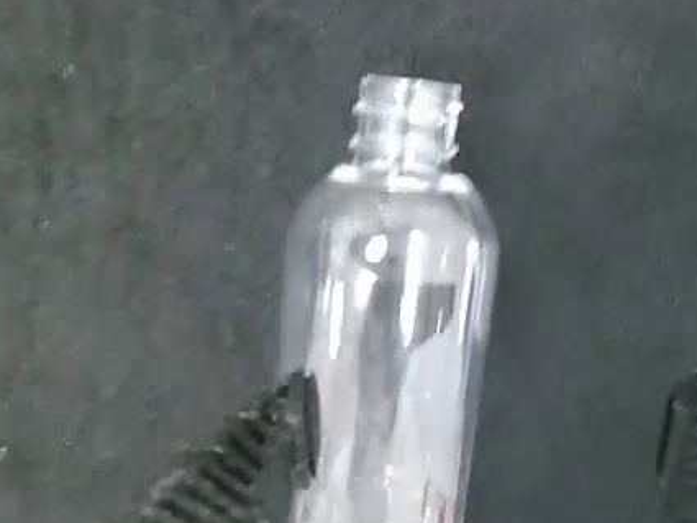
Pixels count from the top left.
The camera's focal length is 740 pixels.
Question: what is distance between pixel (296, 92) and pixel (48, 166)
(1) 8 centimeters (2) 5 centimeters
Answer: (2) 5 centimeters

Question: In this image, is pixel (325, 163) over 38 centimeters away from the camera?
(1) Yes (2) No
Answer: (2) No

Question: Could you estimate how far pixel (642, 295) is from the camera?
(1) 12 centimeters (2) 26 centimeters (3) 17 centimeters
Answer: (3) 17 centimeters

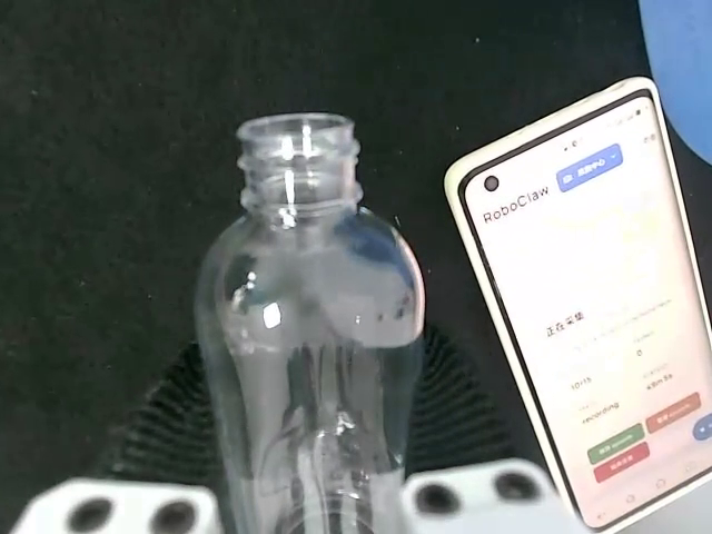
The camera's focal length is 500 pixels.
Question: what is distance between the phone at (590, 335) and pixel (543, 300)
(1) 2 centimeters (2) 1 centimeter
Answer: (1) 2 centimeters

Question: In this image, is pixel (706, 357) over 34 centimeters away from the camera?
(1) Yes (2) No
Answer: (2) No

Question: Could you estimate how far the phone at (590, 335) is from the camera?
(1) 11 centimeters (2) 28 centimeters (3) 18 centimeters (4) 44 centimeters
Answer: (3) 18 centimeters

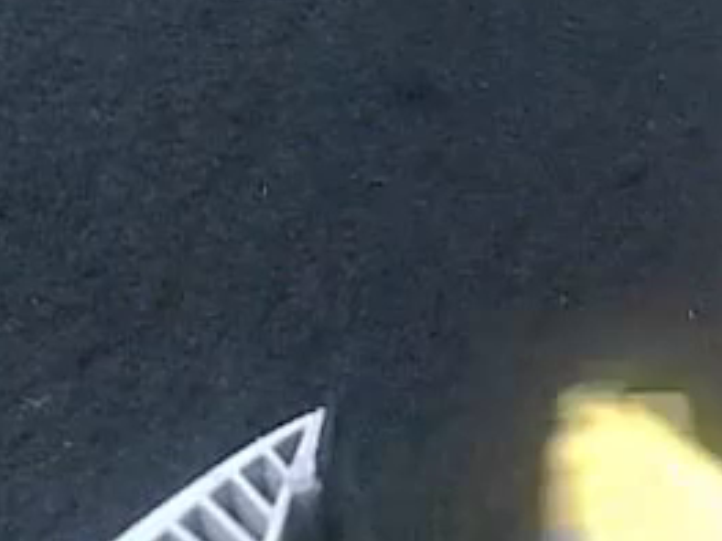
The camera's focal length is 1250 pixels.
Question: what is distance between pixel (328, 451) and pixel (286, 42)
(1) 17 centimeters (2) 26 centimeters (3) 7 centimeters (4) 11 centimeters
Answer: (4) 11 centimeters

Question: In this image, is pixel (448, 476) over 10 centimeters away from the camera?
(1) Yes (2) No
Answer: (1) Yes

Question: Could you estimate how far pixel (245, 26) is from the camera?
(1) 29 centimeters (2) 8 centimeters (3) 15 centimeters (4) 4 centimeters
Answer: (1) 29 centimeters

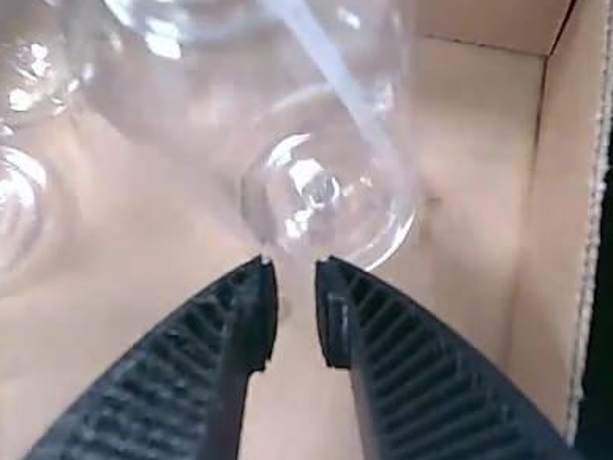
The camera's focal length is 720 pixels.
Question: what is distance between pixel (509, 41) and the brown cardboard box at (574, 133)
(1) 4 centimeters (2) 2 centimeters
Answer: (1) 4 centimeters

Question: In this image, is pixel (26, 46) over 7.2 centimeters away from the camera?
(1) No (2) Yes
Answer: (2) Yes

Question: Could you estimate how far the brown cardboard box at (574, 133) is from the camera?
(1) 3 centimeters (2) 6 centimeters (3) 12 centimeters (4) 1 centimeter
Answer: (3) 12 centimeters

